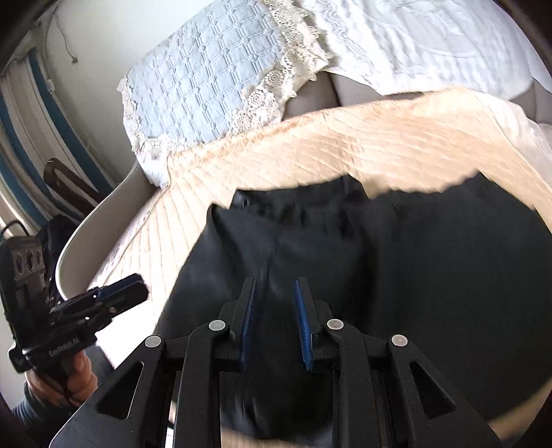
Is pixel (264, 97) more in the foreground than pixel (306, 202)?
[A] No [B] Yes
[A] No
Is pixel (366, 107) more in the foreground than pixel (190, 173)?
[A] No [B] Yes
[B] Yes
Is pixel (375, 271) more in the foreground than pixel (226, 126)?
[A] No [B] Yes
[B] Yes
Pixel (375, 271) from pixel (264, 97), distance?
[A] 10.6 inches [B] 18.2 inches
[B] 18.2 inches
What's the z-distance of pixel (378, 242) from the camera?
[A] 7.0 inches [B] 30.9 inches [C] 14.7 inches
[A] 7.0 inches
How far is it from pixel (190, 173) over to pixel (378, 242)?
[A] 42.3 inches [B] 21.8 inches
[B] 21.8 inches
